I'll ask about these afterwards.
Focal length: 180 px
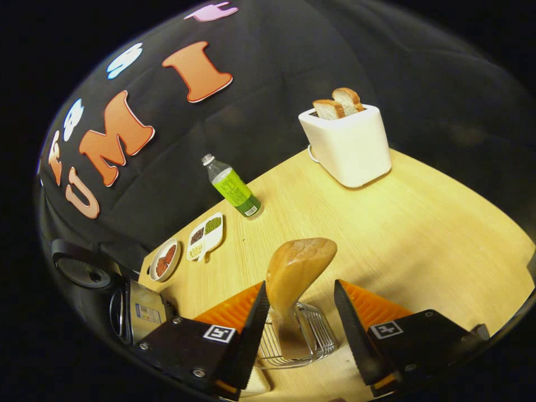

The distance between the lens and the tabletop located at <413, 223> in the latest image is 19.9 cm.
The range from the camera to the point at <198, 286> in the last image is 37.3 cm.
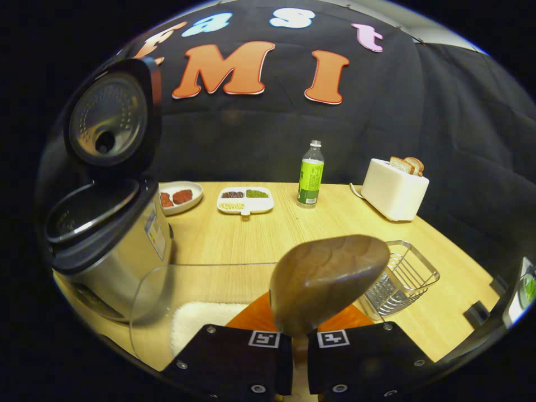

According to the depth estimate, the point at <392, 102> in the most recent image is 54.0 cm from the camera.
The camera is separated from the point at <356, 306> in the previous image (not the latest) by 8.5 cm.
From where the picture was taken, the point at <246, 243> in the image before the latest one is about 39.1 cm away.
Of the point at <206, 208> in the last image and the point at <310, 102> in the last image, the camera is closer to the point at <206, 208> in the last image.
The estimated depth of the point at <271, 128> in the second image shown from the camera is 61.4 cm.
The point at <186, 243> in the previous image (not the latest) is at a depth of 57.4 cm.
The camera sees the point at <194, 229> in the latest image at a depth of 39.0 cm.
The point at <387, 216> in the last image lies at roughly 42.0 cm from the camera.
